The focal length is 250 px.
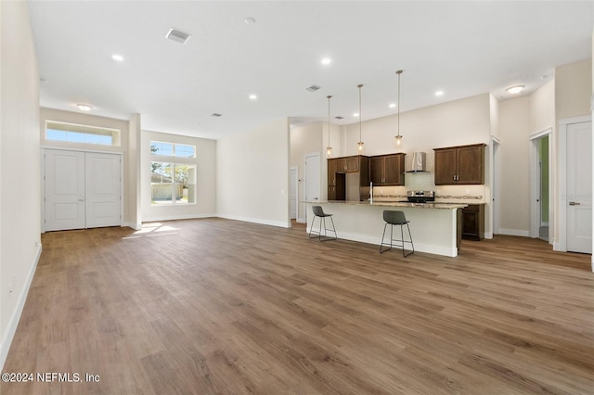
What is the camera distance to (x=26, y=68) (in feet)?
10.6

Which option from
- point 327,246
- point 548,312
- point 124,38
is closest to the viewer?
point 548,312

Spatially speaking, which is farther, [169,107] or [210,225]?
[210,225]

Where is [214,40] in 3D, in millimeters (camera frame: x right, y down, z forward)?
(-1296, -2482, 4004)

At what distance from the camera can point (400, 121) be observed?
25.5ft

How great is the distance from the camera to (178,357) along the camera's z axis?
6.00 ft

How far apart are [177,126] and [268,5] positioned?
7215 millimetres

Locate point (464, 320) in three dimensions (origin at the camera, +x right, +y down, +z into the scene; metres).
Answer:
(1.55, 1.14, 2.35)

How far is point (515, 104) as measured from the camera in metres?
6.57

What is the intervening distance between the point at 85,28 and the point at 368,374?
5449 millimetres

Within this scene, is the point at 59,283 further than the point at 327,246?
No

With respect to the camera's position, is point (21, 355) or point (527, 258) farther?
point (527, 258)

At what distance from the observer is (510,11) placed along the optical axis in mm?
3373

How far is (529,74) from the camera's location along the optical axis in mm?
5207

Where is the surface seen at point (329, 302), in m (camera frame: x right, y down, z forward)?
(0.35, 1.13, 2.72)

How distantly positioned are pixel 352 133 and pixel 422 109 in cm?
245

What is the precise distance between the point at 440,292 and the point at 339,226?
3.49 m

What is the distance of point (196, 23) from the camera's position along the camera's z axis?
362cm

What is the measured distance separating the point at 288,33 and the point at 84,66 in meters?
4.02

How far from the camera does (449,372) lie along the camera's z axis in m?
1.67

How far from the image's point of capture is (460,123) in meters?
6.61

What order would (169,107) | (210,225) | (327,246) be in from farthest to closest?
(210,225) > (169,107) > (327,246)

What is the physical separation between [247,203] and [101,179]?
4769 millimetres
